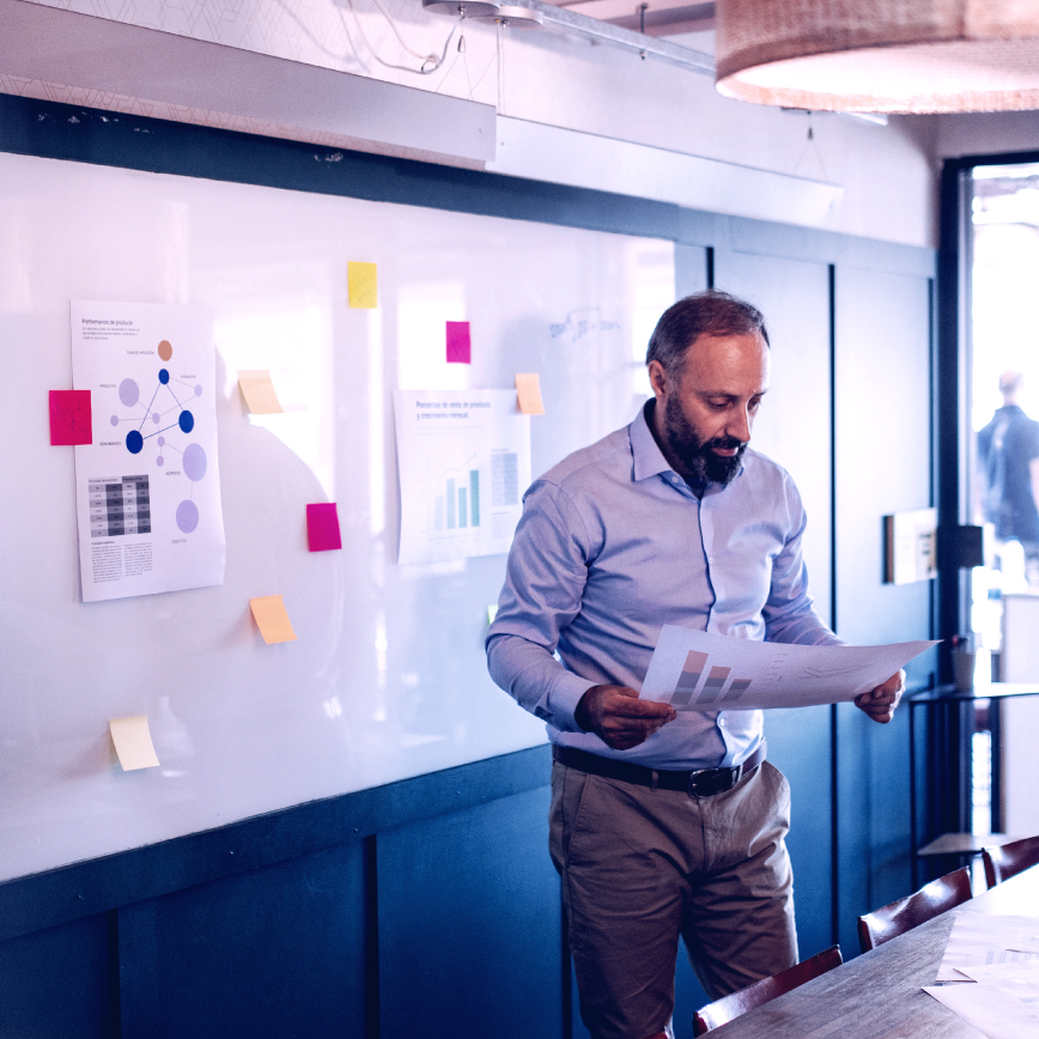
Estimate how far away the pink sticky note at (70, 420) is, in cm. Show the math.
Endpoints: (70, 389), (70, 445)
Actual size ≈ 9.7 cm
Apparent size = 445 - 389 = 56 px
Focal length ≈ 1520 px
Depth = focal length · actual size / apparent size = 1520 · 9.7 / 56 = 263.3 cm
